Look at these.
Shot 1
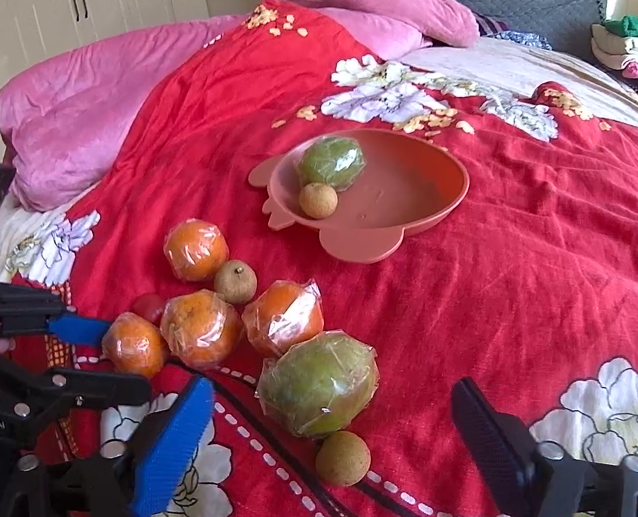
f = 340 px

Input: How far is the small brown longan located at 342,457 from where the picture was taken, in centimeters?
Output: About 11.2 cm
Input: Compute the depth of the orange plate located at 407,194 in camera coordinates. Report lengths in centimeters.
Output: About 24.9 cm
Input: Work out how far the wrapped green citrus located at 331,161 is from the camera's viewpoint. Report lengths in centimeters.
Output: About 24.3 cm
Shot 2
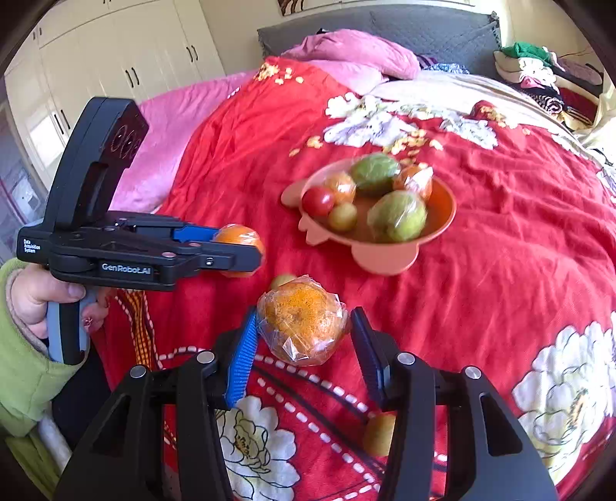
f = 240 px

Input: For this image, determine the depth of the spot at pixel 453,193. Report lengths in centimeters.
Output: About 20.2 cm
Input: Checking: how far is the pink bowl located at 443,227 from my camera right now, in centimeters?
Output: About 15.6 cm
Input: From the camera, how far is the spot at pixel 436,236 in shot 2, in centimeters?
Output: About 16.7 cm
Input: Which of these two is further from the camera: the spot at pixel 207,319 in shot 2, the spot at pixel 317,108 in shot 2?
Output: The spot at pixel 317,108 in shot 2
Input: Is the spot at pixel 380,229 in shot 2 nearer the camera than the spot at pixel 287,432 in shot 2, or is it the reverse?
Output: The spot at pixel 287,432 in shot 2
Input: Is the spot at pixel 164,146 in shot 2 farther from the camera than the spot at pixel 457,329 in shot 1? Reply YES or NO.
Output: YES
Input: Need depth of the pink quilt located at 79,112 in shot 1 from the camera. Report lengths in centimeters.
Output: About 36.4 cm
